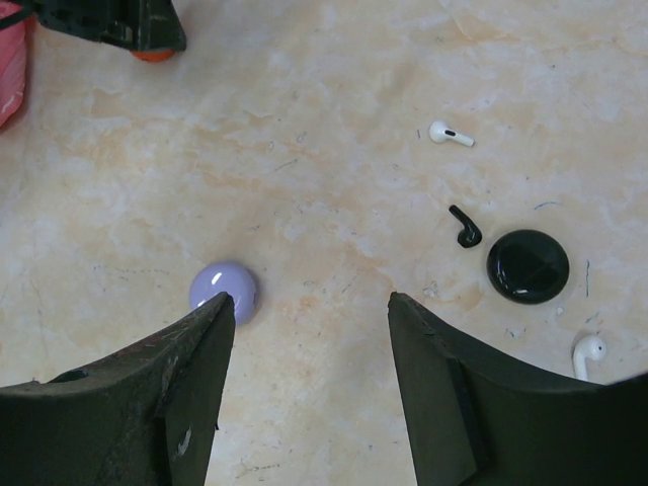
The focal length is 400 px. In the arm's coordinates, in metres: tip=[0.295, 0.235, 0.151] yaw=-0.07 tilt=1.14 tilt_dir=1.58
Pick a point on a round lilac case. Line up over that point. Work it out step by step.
Round lilac case: pixel (230, 277)
Where the gripper would land: (348, 324)
Gap right in the image ≈ -0.081 m
Gap up in the image ≈ 0.030 m
Image right, in the arm's axes = (cos(yaw), sin(yaw)) = (cos(-0.07), sin(-0.07)) = (0.998, -0.070)
Image up, in the arm's axes = (-sin(yaw), cos(yaw)) = (0.070, 0.998)
Move = gap right × image right + gap up × image up = -0.081 × (0.998, -0.070) + 0.030 × (0.070, 0.998) = (-0.079, 0.036) m
Goal = tip + move = (0.295, 0.235) + (-0.079, 0.036) = (0.216, 0.271) m
Distance to move = √((-0.079)² + 0.036²) = 0.087 m
Lined up before the move (within 0.02 m)? 0.087 ≥ 0.02, so no
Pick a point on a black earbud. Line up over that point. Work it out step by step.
Black earbud: pixel (469, 237)
Where the gripper would land: (348, 324)
Gap right in the image ≈ 0.084 m
Gap up in the image ≈ 0.057 m
Image right, in the arm's axes = (cos(yaw), sin(yaw)) = (cos(-0.07), sin(-0.07)) = (0.998, -0.070)
Image up, in the arm's axes = (-sin(yaw), cos(yaw)) = (0.070, 0.998)
Move = gap right × image right + gap up × image up = 0.084 × (0.998, -0.070) + 0.057 × (0.070, 0.998) = (0.088, 0.051) m
Goal = tip + move = (0.295, 0.235) + (0.088, 0.051) = (0.383, 0.286) m
Distance to move = √(0.088² + 0.051²) = 0.102 m
Lined up before the move (within 0.02 m)? 0.102 ≥ 0.02, so no
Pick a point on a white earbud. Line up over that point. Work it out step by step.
White earbud: pixel (590, 346)
Where the gripper would land: (348, 324)
Gap right in the image ≈ 0.152 m
Gap up in the image ≈ -0.015 m
Image right, in the arm's axes = (cos(yaw), sin(yaw)) = (cos(-0.07), sin(-0.07)) = (0.998, -0.070)
Image up, in the arm's axes = (-sin(yaw), cos(yaw)) = (0.070, 0.998)
Move = gap right × image right + gap up × image up = 0.152 × (0.998, -0.070) + (-0.015) × (0.070, 0.998) = (0.151, -0.026) m
Goal = tip + move = (0.295, 0.235) + (0.151, -0.026) = (0.446, 0.209) m
Distance to move = √(0.151² + (-0.026)²) = 0.153 m
Lined up before the move (within 0.02 m)? 0.153 ≥ 0.02, so no
